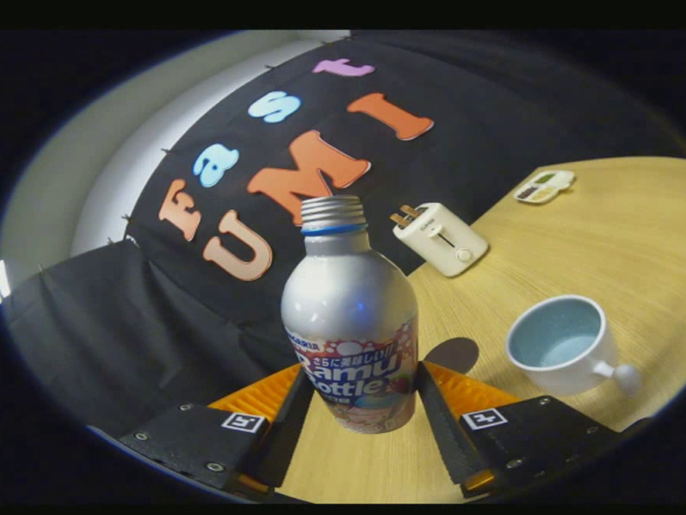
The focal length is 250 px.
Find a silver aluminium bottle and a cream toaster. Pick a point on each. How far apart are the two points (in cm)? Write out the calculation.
Silver aluminium bottle: at (351, 314), depth ≈ 10.0 cm
Cream toaster: at (440, 238), depth ≈ 50.3 cm
Difference across the image ≈ 21.1 cm
Depth difference = 50.3 - 10.0 = 40.3 cm
Total distance = √(difference across the image² + depth difference²) = √(21.1² + 40.3²) = 45.5 cm
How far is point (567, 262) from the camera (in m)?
0.283
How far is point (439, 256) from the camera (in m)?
0.521
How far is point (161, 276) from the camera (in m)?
1.171
